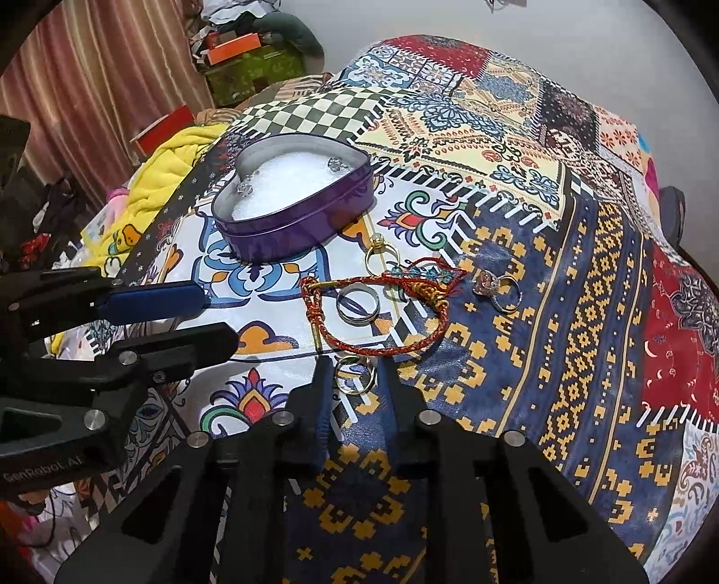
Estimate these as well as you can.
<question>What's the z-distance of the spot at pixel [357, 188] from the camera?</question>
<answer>15.6 cm.</answer>
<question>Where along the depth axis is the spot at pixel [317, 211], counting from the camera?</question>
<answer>14.7 cm.</answer>
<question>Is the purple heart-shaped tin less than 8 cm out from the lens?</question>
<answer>No.</answer>
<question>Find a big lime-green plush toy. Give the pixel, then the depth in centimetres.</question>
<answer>Not found.</answer>
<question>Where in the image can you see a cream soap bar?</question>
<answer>Can't see any cream soap bar.</answer>
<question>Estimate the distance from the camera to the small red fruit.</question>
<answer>Small red fruit not found.</answer>
